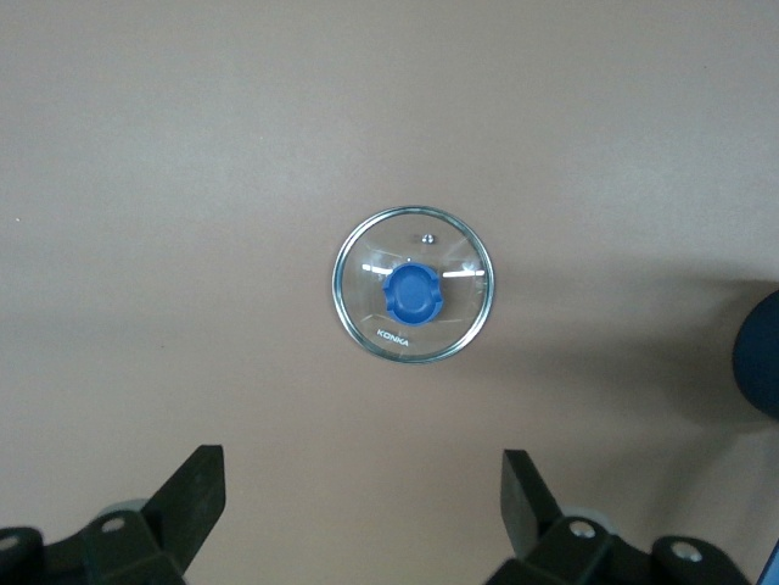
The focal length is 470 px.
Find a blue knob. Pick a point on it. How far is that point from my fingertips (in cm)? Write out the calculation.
Where the fingertips would meet: pixel (363, 476), depth ≈ 16.4 cm
Blue knob: pixel (412, 287), depth ≈ 45.5 cm
Forward = object depth - fingertip depth = 45.5 - 16.4 = 29.1 cm
Right of the fingertips ≈ 2.8 cm
Down from the fingertips ≈ -7.3 cm
Total distance = √(forward² + right² + down²) = √(29.1² + 2.8² + (-7.3)²) = 30.1 cm
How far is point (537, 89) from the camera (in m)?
0.48
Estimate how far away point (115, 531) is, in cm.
10.1
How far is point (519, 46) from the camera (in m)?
0.48
